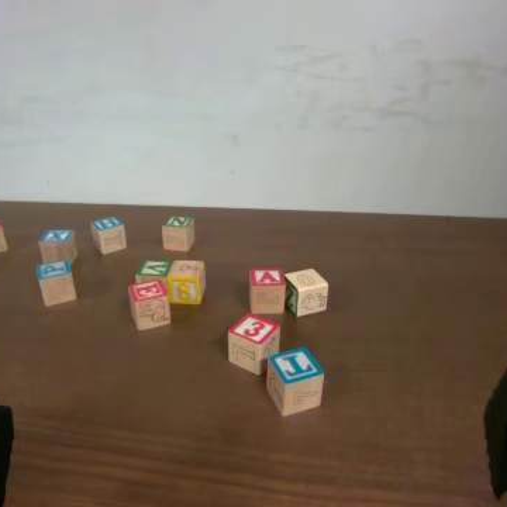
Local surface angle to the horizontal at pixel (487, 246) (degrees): 0°
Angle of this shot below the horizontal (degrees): 29°
